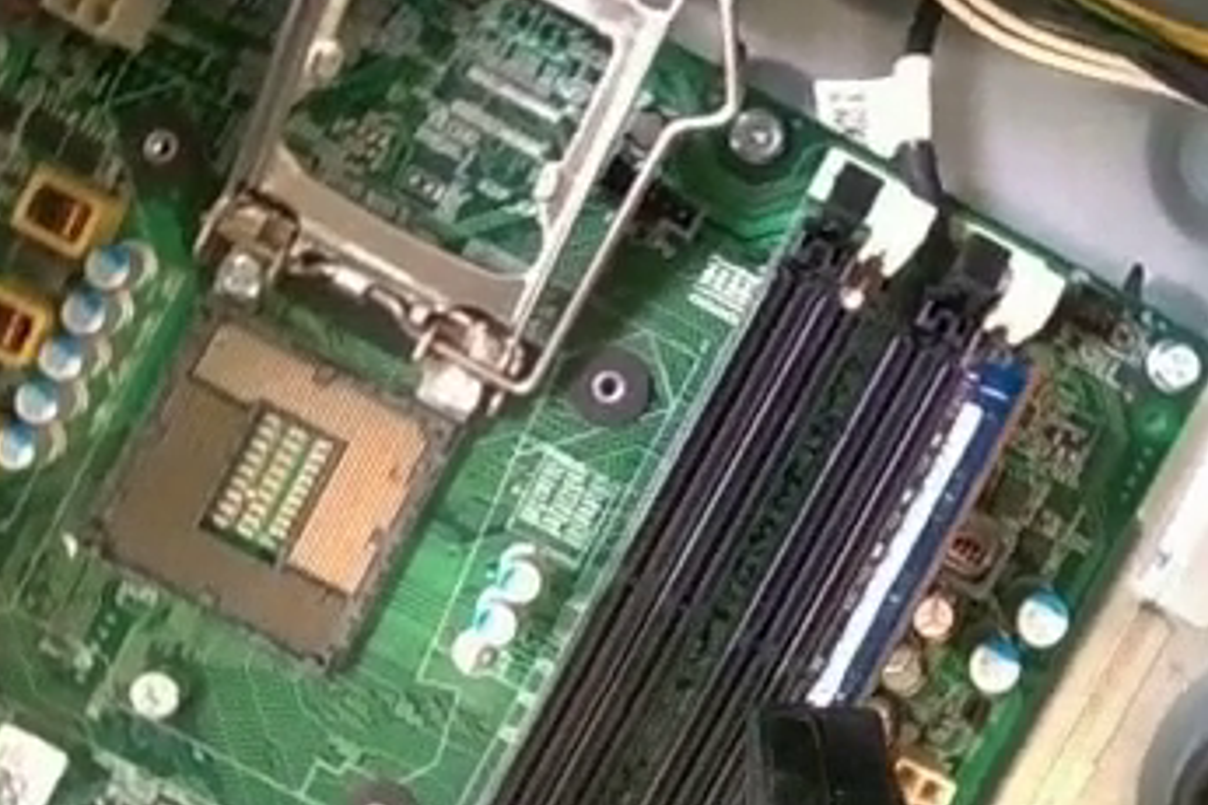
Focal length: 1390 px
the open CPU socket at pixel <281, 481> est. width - 4.1 centimetres.
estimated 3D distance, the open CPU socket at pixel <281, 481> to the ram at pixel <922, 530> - 9.5 centimetres.
